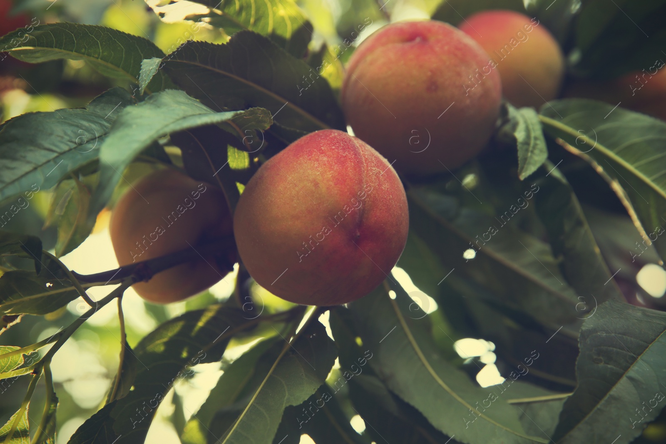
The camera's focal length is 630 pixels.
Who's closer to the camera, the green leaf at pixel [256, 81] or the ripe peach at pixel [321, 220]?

the ripe peach

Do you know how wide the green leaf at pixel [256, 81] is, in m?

approximately 0.032 m

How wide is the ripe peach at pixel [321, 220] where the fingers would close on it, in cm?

approximately 6.8 cm

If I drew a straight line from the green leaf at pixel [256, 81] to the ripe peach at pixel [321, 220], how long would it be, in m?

approximately 0.083 m

